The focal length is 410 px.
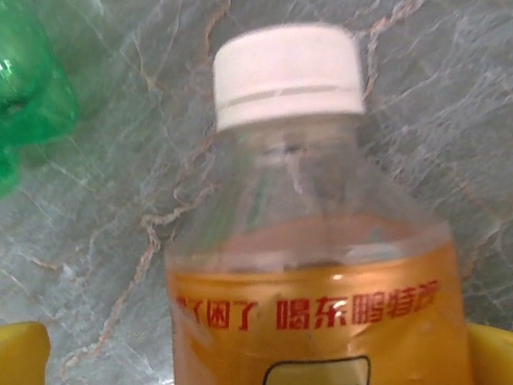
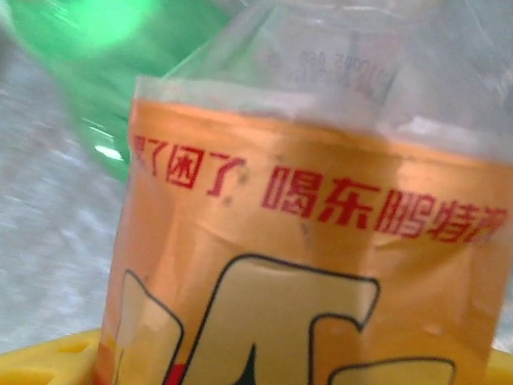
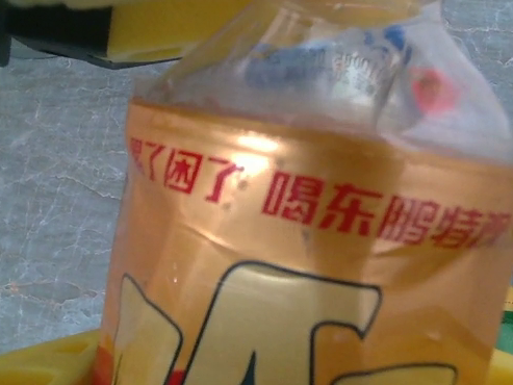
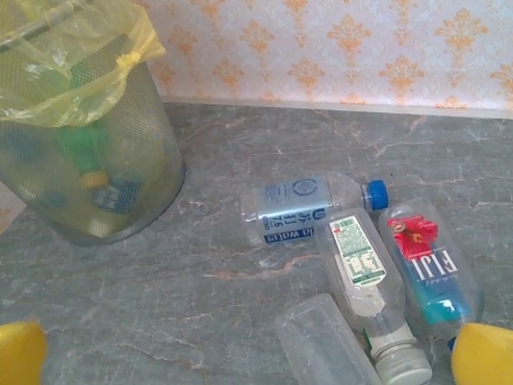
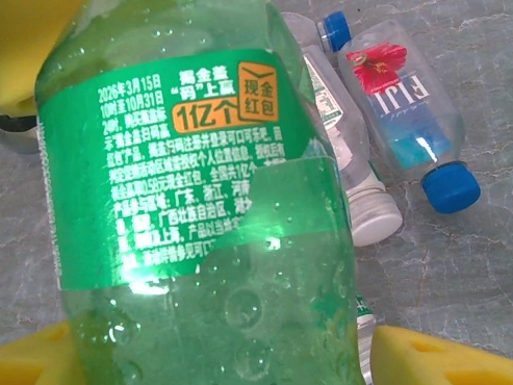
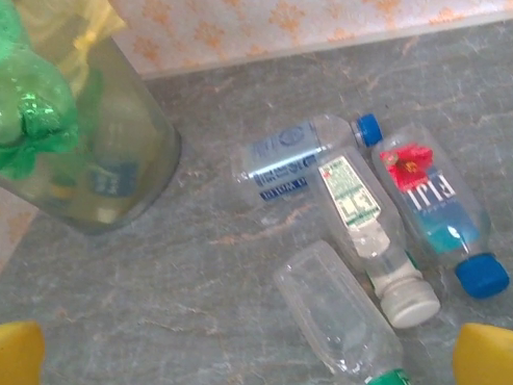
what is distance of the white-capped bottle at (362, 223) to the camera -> 33.5 centimeters.
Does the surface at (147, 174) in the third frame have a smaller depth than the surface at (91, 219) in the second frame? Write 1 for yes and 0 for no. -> 1
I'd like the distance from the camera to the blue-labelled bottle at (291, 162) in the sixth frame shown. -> 41.4 centimeters.
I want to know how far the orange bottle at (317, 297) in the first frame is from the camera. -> 6.5 centimeters.
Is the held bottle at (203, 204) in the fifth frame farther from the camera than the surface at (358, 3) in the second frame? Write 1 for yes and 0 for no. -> 0
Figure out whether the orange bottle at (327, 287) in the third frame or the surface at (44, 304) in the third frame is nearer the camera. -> The orange bottle at (327, 287) in the third frame.
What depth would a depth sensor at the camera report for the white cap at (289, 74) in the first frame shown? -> 8.5 centimeters.
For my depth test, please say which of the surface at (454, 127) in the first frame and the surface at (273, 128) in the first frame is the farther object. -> The surface at (454, 127) in the first frame.
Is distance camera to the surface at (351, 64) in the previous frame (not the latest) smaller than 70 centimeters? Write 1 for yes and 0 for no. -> 1
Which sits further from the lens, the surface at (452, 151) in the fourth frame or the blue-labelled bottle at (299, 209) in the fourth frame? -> The surface at (452, 151) in the fourth frame.
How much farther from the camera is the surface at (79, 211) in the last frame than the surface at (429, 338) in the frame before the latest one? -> 43.1 centimeters.
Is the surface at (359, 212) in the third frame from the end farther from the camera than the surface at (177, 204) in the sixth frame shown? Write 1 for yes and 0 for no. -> 0
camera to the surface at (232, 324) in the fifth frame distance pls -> 6.1 centimeters.
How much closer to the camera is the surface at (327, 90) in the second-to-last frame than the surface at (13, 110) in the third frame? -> 9.2 centimeters.
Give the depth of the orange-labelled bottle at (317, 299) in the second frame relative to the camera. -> 5.3 centimeters.
